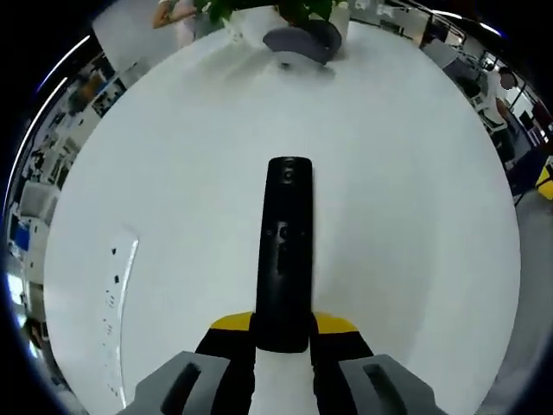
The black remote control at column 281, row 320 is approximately 0.03 m in width.
